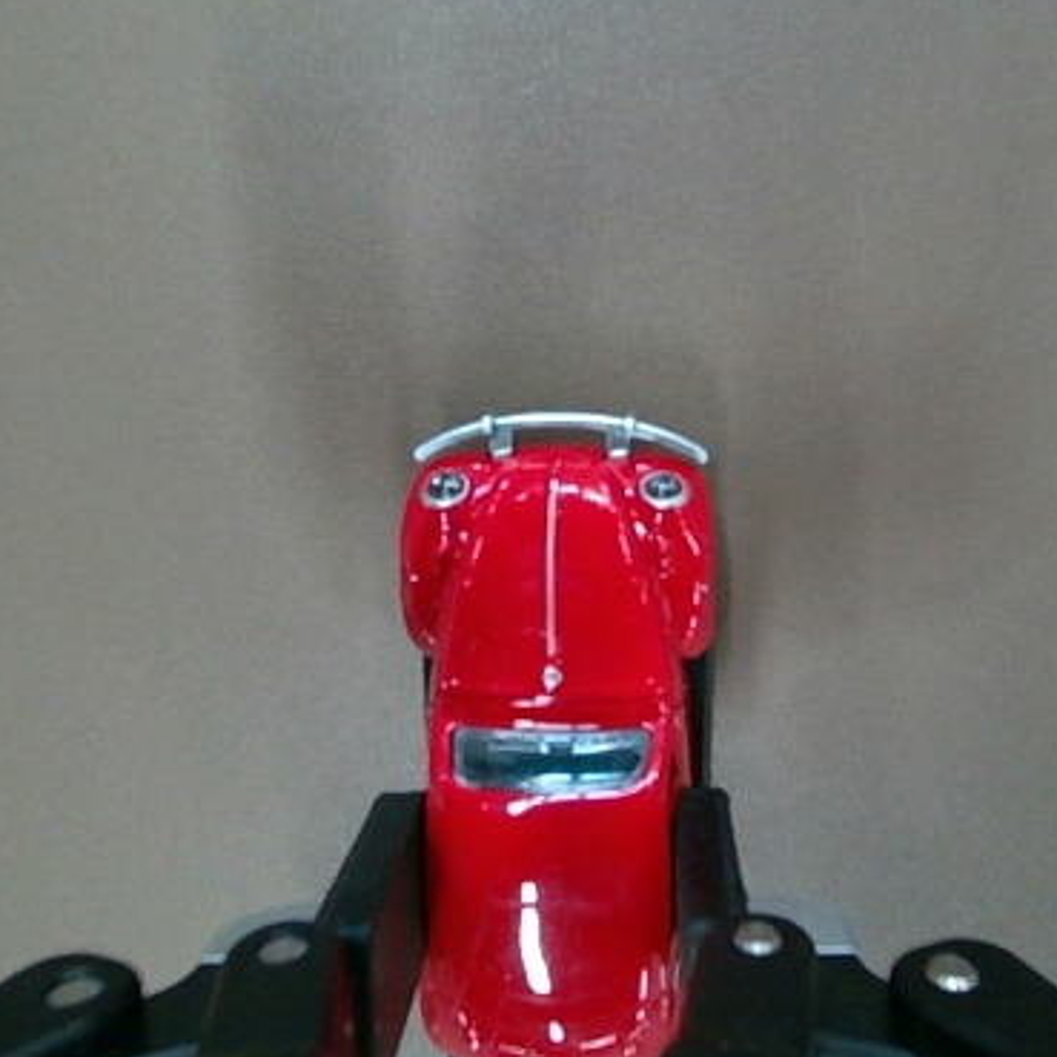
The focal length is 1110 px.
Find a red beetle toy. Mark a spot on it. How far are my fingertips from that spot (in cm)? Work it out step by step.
Where the fingertips would meet: pixel (552, 853), depth ~ 16.4 cm
Red beetle toy: pixel (560, 562), depth ~ 14.2 cm
Ahead = object depth - fingertip depth = 14.2 - 16.4 = -2.2 cm
Right of the fingertips ~ 0.2 cm
Down from the fingertips ~ -4.6 cm
Total distance = sqrt(ahead**2 + right**2 + down**2) = sqrt((-2.2)**2 + 0.2**2 + (-4.6)**2) = 5.1 cm
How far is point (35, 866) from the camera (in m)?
0.186
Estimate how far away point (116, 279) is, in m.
0.167
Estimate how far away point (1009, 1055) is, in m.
0.096
